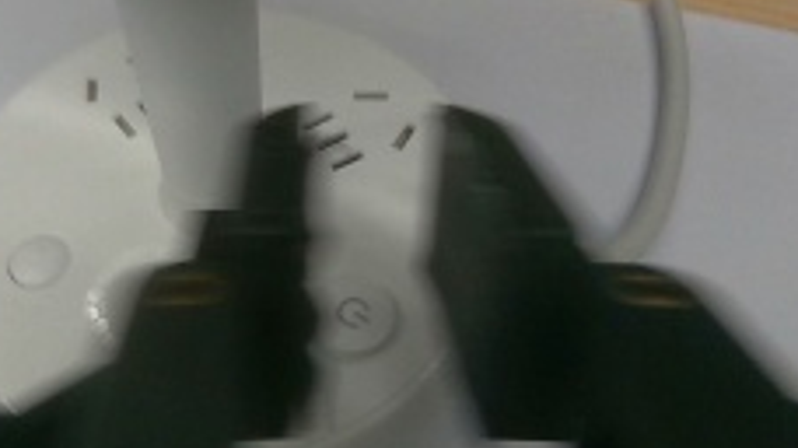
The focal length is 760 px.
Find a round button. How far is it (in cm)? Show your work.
Pixel: (362, 316)
Edge pixels: (360, 281), (360, 355)
Span in pixels = 355 - 281 = 74 px
Actual span ≈ 1.4 cm
Depth = focal length * actual span / span in pixels = 760 * 1.4 / 74 = 14.4 cm
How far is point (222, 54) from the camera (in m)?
0.122
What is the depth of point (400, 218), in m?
0.158
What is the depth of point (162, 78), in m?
0.126
